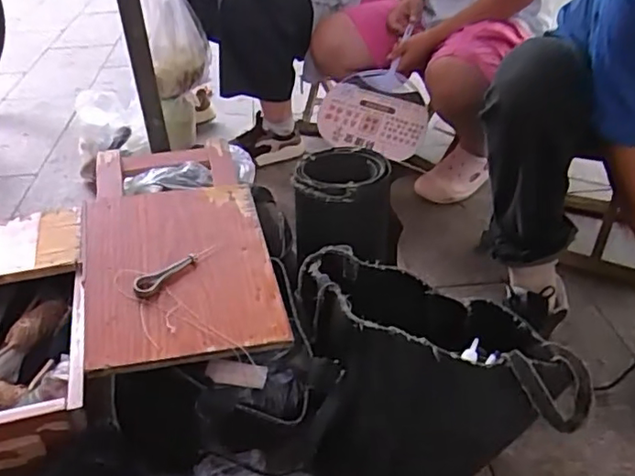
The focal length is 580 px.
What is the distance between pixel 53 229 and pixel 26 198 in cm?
54.3

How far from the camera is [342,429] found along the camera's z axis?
0.643 meters

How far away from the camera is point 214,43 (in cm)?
145.9

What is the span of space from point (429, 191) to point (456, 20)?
1.124ft

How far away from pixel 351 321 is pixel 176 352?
0.190m

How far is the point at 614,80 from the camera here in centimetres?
68.4

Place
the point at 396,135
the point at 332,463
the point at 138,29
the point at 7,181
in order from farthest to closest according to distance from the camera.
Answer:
the point at 7,181 > the point at 396,135 > the point at 138,29 > the point at 332,463

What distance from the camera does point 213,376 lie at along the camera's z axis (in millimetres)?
654

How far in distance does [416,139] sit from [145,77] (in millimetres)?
521

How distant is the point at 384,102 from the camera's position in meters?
1.141

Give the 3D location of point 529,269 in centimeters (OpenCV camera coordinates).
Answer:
(30.8, 4.6, 87.7)

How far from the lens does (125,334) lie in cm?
62.2

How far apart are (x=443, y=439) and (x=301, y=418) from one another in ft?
0.503

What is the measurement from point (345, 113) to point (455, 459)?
2.260 feet

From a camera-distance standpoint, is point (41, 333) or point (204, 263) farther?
point (41, 333)

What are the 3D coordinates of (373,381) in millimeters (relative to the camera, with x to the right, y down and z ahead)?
(59, 153, 628)

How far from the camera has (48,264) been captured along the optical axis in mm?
833

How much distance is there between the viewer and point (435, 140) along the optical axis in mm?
1488

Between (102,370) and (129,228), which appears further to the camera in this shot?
(129,228)

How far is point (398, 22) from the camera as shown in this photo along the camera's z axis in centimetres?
115.0

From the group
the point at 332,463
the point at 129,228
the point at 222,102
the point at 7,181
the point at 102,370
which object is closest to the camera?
the point at 102,370

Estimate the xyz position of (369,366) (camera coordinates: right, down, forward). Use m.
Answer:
(0.055, 0.137, 0.628)

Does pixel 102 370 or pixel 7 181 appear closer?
pixel 102 370
